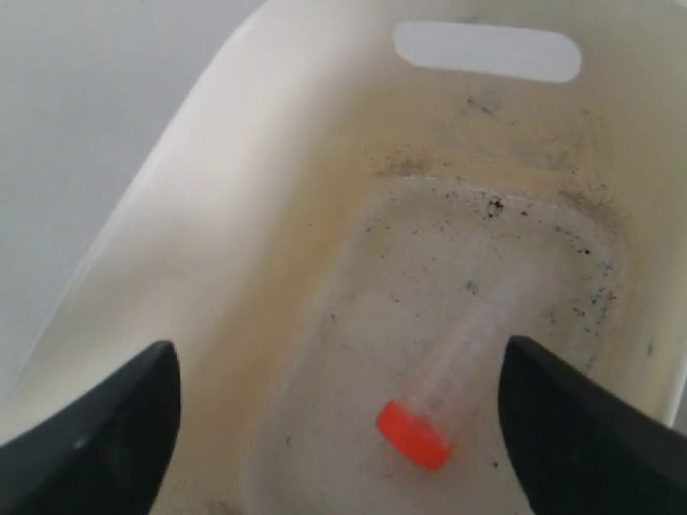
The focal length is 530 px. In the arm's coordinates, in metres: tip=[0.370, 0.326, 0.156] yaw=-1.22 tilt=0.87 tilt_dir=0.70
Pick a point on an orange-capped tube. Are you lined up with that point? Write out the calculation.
Orange-capped tube: pixel (451, 376)
Where the gripper would land if it went straight down: (456, 435)
Gap right in the picture ≈ 0.000 m
Gap up in the picture ≈ 0.028 m
Picture right, in the arm's axes = (cos(yaw), sin(yaw)) = (cos(-1.22), sin(-1.22)) = (0.344, -0.939)
Picture up, in the arm's axes = (-sin(yaw), cos(yaw)) = (0.939, 0.344)
Move = gap right * picture right + gap up * picture up = 0.000 * (0.344, -0.939) + 0.028 * (0.939, 0.344) = (0.026, 0.010) m
New position = tip + move = (0.370, 0.326) + (0.026, 0.010) = (0.396, 0.336) m
Distance to move = sqrt(0.026^2 + 0.010^2) = 0.028 m
Lined up (within 0.02 m)? 0.028 >= 0.02, so no
